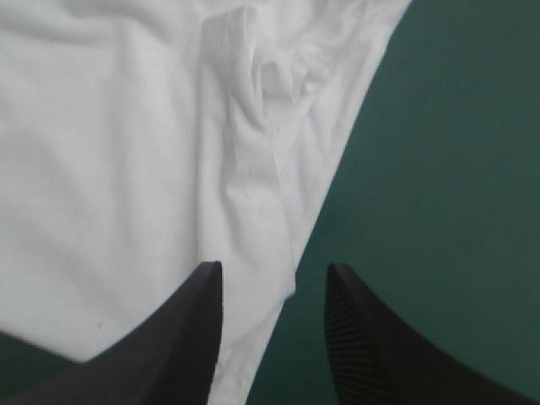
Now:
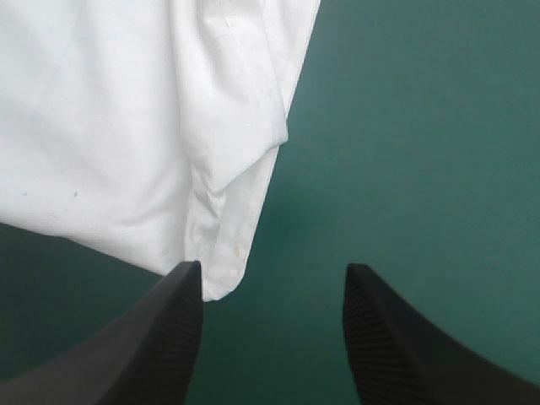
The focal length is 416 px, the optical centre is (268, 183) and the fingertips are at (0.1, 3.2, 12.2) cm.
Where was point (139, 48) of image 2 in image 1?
[167, 203]
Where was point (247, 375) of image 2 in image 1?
out of view
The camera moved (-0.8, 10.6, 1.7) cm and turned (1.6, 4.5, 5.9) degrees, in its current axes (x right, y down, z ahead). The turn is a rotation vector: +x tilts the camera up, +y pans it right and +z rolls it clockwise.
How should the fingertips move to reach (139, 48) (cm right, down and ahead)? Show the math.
In image 1: (167, 203)
Lens distortion: small
With the camera's turn undone = (167, 203) rotated by (-1.6, -4.5, -5.9) degrees = (135, 227)
Parallax in y = 227 - 48 = 179 px
Pixels from centre = 227 - 183 = 44 px
Depth = (focal length * move down - pixels from centre * move ahead) / parallax = (416 * 10.6 - 44 * 1.7) / 179 = (4409.6 - 74.8) / 179 = 4334.8 / 179 = 24.2 cm
Right of the camera = (x - centre x) * depth / focal length = (139 - 268) * 24.2 / 416 = -7.5 cm
Down from the camera = (y - centre y) * depth / focal length = (48 - 183) * 24.2 / 416 = -7.9 cm
Offset = (right, down, depth) - fingertips = (-7.5, -7.9, 24.2) - (0.1, 3.2, 12.2) = (-7.6, -11.1, 12.0) cm
Between the fingers? no
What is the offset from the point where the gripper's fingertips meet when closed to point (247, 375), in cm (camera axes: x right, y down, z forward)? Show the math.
In image 1: out of view, so can't triangulate
Estimated depth ~ 25.9 cm
Right of the camera = (x - centre x) * depth / focal length = (247 - 268) * 25.9 / 416 = -1.3 cm
Down from the camera = (y - centre y) * depth / focal length = (375 - 183) * 25.9 / 416 = 12.0 cm
Offset = (right, down, depth) - fingertips = (-1.3, 12.0, 25.9) - (0.1, 3.2, 12.2) = (-1.4, 8.8, 13.7) cm
Between the fingers? no
